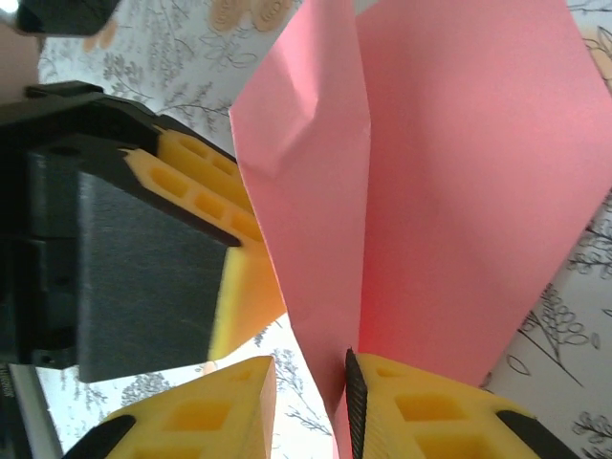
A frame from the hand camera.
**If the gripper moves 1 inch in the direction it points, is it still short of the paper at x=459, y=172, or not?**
yes

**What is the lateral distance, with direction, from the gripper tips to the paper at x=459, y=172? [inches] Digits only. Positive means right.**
1.9

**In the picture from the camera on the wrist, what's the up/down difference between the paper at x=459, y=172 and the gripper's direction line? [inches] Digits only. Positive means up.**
1.5

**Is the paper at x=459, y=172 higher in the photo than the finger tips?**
yes

